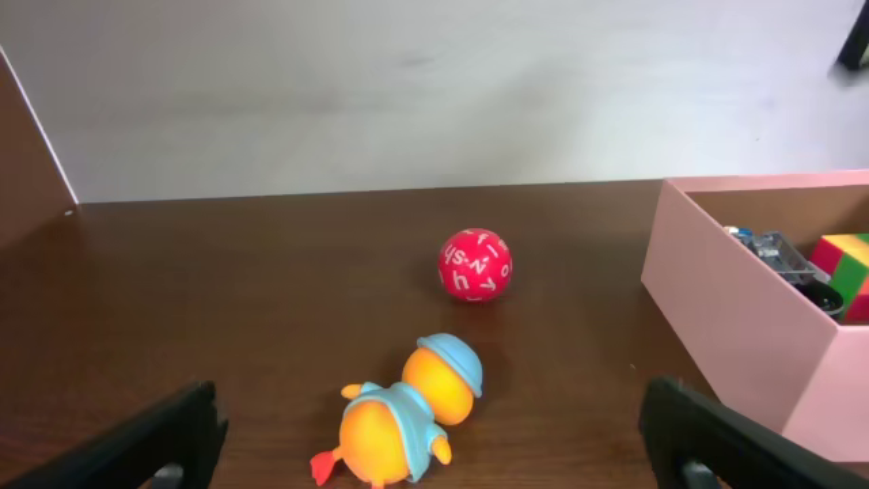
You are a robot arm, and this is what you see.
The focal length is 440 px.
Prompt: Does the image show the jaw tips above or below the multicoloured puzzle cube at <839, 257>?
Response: In the image, the jaw tips are below the multicoloured puzzle cube at <839, 257>.

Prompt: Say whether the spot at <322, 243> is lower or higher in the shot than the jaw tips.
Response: The spot at <322, 243> is higher in the shot.

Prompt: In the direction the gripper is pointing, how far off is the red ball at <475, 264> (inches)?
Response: 10.0 inches from the fingertips.

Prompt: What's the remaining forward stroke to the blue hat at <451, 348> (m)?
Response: About 0.157 meters, forward only.

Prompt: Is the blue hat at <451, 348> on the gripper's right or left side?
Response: Right, judging by the image.

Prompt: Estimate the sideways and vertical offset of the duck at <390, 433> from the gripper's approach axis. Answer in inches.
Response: You'd move 0.9 inches left and 4.9 inches down.

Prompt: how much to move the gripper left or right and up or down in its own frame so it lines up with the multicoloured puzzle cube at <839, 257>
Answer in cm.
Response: Shift 32.0 centimeters right and 8.8 centimeters down.

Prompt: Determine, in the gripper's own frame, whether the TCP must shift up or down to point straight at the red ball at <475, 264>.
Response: It's down in the gripper's frame.

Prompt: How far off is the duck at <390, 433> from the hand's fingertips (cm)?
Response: 15.9 centimeters away.

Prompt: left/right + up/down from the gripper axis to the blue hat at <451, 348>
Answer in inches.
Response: It's 0.4 inches right and 4.5 inches down.

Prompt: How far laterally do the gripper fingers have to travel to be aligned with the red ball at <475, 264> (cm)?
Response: Around 3.4 centimeters right.

